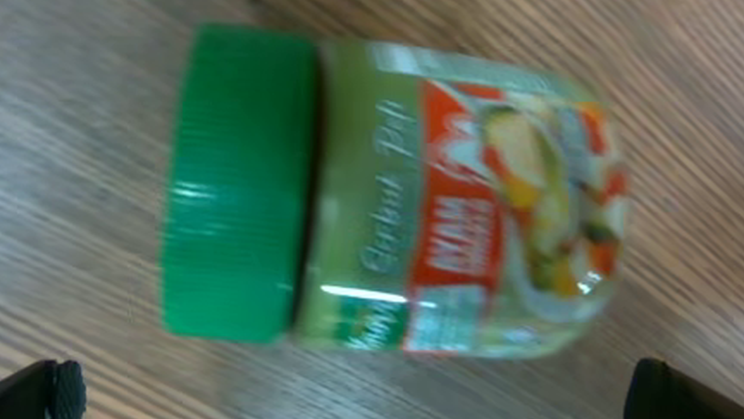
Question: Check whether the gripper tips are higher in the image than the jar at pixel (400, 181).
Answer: No.

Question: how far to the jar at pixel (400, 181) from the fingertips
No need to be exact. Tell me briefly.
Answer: Measured from the fingertips, the jar at pixel (400, 181) is 0.04 m away.

